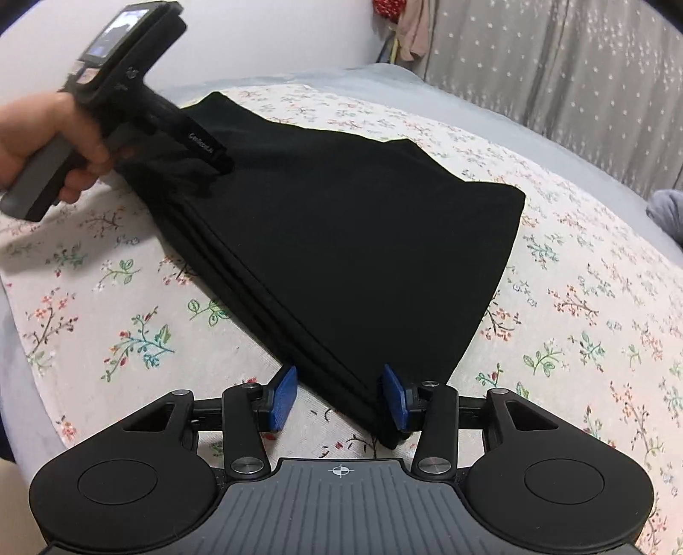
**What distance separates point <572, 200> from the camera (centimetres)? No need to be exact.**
Somewhere near 38 centimetres.

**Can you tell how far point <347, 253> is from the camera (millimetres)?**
It's roughly 200 millimetres from the lens.

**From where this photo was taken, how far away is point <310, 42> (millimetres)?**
Roughly 1445 millimetres from the viewpoint.

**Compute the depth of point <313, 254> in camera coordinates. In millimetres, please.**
Approximately 195 millimetres.

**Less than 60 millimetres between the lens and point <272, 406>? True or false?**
false

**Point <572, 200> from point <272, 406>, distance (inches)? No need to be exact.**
Just about 19 inches.

